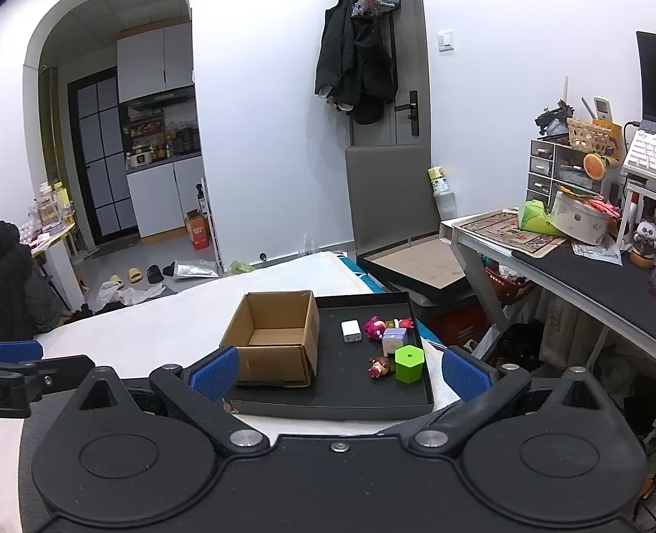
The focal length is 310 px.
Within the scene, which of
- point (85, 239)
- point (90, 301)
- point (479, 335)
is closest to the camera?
point (479, 335)

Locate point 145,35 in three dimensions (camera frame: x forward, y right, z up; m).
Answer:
(2.018, -1.780, 2.216)

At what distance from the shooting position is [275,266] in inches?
40.58

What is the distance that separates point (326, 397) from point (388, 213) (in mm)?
814

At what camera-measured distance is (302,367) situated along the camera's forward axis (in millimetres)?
509

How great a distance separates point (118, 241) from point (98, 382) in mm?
3716

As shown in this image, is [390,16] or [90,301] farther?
[90,301]

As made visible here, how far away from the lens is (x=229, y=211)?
181.6 cm

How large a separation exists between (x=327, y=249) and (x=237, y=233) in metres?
0.612

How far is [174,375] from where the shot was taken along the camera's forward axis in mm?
81

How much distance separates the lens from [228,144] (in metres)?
1.645

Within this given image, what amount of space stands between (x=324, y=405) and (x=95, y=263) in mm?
3052

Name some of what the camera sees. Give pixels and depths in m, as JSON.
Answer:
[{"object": "lilac cube", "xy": [393, 340], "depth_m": 0.580}, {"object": "black tray", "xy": [331, 405], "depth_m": 0.505}, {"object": "green block", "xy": [409, 364], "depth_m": 0.509}, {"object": "open box", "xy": [274, 356], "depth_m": 0.503}, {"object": "white bed", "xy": [170, 318], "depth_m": 0.801}, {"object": "pink toy", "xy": [375, 327], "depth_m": 0.639}]

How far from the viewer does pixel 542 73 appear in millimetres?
614

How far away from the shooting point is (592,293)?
0.335 meters

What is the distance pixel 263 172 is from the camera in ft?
5.875

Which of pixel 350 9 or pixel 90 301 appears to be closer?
pixel 350 9

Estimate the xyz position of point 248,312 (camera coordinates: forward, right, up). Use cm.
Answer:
(68.9, -17.9, -10.3)
